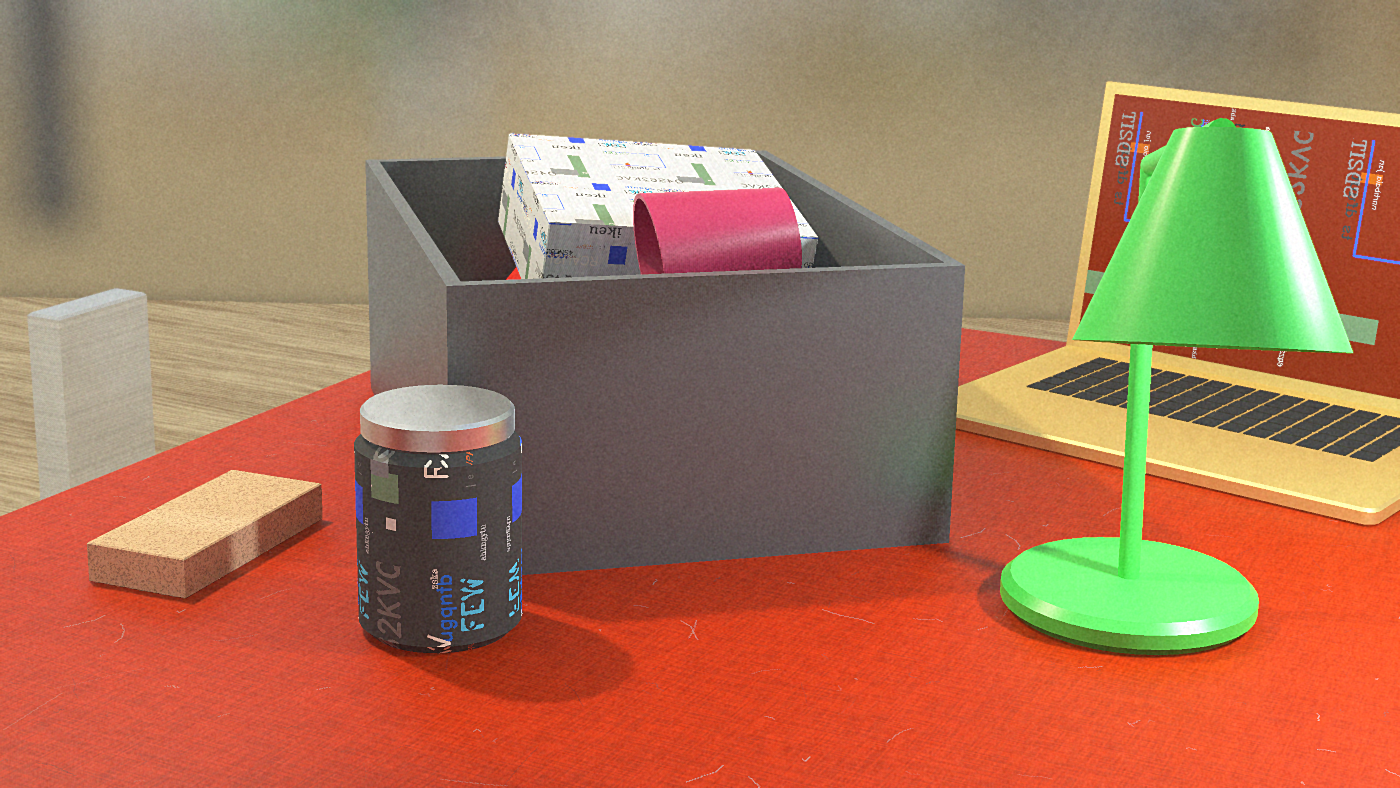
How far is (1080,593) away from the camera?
112.1 centimetres

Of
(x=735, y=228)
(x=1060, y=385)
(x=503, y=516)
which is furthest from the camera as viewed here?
(x=1060, y=385)

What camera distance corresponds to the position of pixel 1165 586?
113.4cm

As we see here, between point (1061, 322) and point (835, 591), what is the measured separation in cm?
390.9

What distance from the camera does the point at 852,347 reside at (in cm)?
119.4

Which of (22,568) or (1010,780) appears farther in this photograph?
(22,568)

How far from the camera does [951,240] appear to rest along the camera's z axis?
16.263 feet

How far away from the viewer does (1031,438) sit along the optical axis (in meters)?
1.427

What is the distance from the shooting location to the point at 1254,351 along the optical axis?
1558mm

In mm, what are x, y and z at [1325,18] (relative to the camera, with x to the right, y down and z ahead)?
(1447, -869, 4807)

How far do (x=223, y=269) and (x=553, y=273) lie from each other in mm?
3818

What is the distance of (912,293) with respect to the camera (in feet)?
3.917

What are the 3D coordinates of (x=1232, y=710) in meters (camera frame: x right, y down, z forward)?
(0.262, 0.156, 1.024)

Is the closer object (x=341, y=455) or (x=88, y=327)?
(x=341, y=455)

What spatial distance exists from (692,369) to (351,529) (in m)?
0.237

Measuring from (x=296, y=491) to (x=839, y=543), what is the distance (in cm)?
32.4

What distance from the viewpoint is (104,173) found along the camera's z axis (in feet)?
16.149
